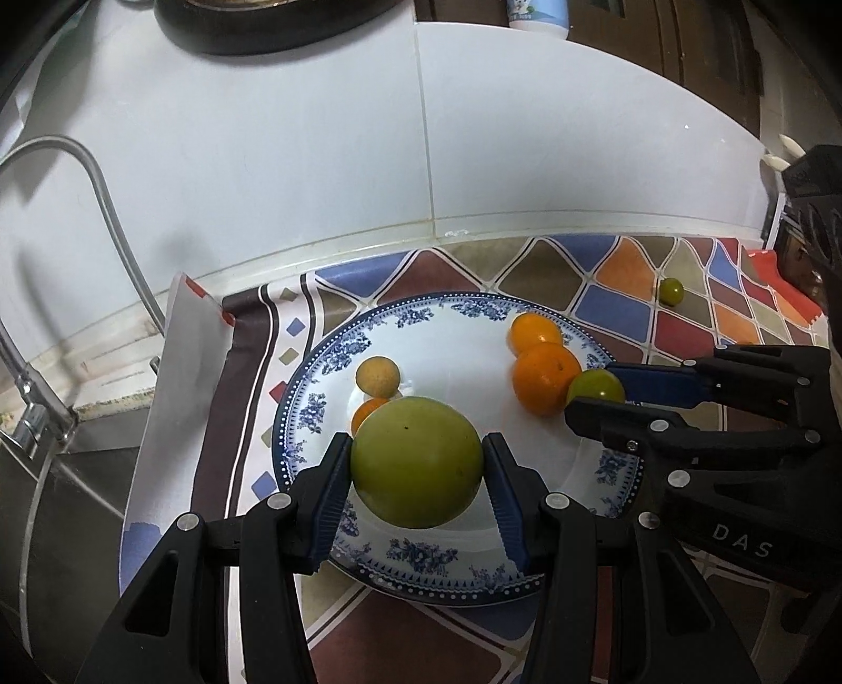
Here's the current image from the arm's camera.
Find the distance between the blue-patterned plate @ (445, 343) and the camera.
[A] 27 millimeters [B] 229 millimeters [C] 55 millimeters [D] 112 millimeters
B

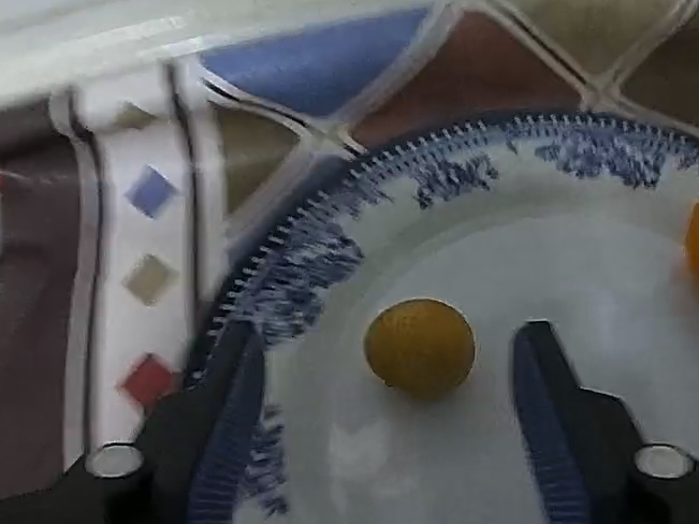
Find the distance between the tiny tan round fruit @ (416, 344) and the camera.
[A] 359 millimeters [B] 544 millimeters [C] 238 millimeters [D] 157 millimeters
D

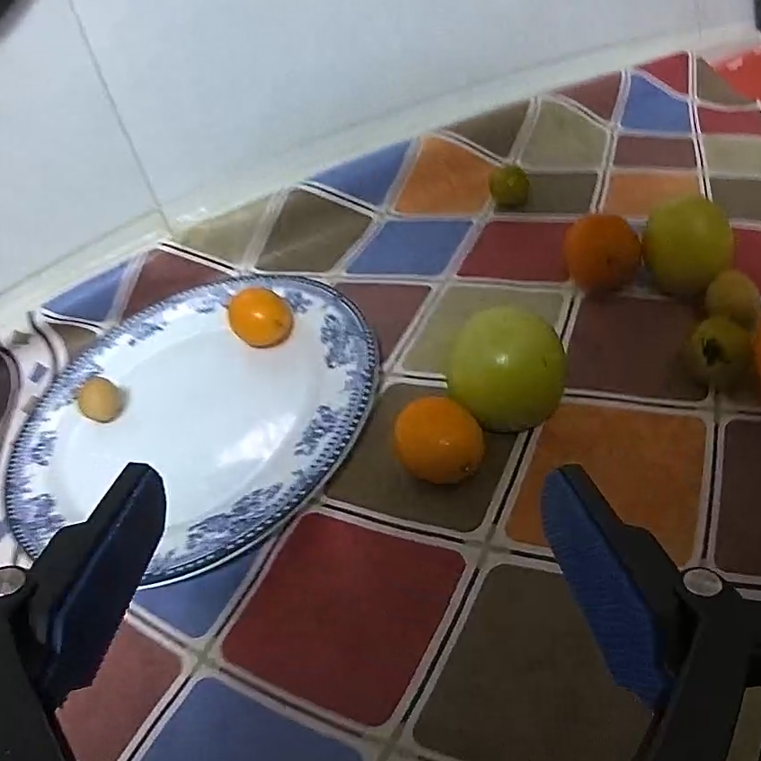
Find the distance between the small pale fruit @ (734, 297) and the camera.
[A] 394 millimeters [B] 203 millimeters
B

